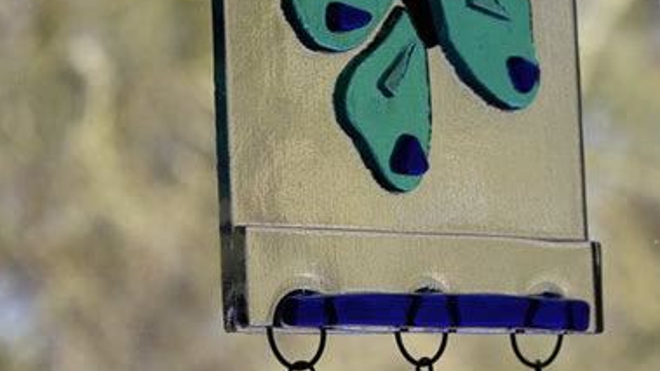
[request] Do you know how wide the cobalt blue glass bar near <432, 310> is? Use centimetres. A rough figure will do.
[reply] 1 cm
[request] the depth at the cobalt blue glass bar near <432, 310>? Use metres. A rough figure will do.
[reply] 0.66 m
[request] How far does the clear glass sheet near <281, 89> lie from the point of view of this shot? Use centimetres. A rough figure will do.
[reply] 65 cm
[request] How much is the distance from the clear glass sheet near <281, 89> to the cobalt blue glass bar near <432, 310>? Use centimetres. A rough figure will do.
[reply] 7 cm
